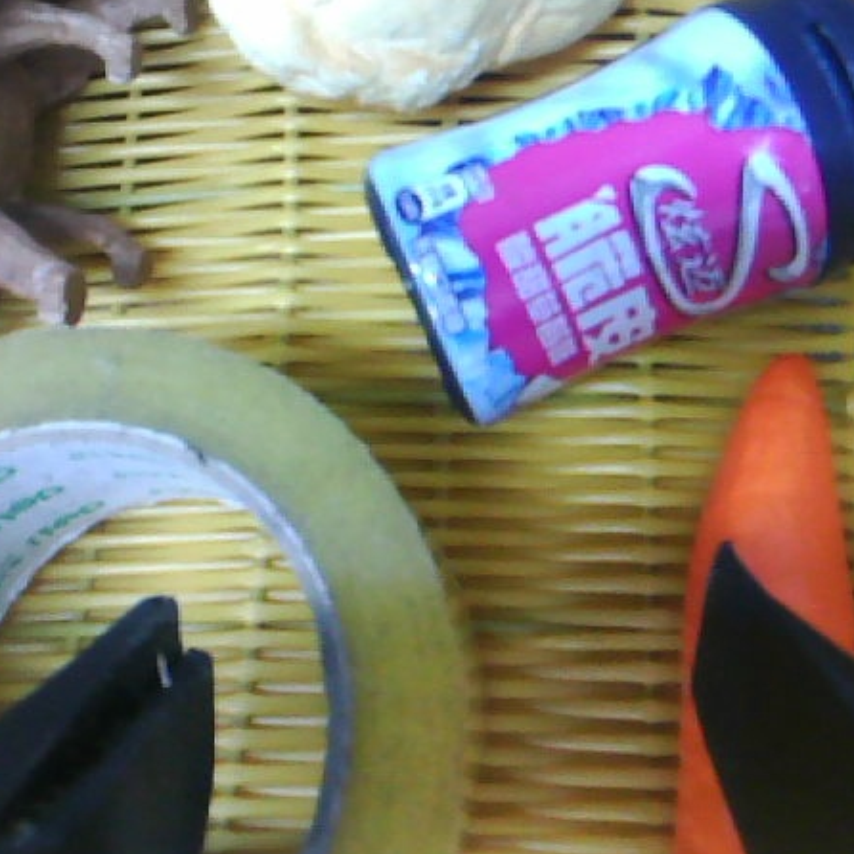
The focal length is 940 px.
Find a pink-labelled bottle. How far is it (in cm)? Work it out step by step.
Pixel: (646, 209)
Opposite edges: (607, 65), (709, 315)
Apparent size = √((709 - 607)² + (315 - 65)²) = 270 px
Physical size ≈ 4.4 cm
Depth = focal length × physical size / apparent size = 940 × 4.4 / 270 = 15.3 cm
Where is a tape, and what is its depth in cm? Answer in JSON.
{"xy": [387, 539], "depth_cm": 12.8}
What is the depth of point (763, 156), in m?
0.142
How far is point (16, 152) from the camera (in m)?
0.183
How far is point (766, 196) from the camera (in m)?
0.143
